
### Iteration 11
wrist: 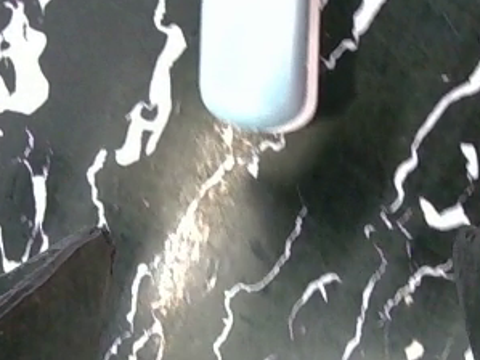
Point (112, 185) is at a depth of 9.2 inches.

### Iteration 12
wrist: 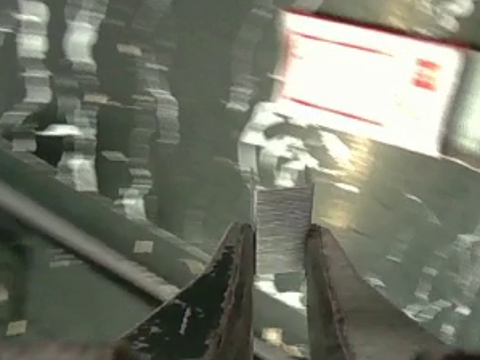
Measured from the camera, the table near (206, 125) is 11.3 inches away.
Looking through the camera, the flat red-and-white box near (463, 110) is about 8.4 inches away.
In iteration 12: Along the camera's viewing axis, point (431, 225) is 9.4 inches out.
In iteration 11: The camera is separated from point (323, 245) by 8.6 inches.
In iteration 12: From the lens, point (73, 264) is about 14.2 inches away.
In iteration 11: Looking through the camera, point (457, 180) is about 8.1 inches away.
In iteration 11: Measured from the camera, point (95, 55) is 9.0 inches away.
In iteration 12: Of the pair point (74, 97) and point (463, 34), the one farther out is point (74, 97).
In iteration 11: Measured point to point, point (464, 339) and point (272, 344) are 2.6 inches apart.
